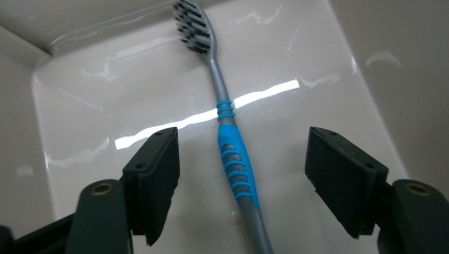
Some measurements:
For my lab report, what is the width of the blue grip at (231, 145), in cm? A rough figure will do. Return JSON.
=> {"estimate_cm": 1}
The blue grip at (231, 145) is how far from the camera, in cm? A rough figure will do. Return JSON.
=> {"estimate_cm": 10}
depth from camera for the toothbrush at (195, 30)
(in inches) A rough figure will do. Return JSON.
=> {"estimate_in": 5}
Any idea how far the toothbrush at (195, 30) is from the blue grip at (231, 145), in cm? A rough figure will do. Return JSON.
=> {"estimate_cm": 7}
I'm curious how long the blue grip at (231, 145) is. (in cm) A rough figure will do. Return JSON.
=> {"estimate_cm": 3}
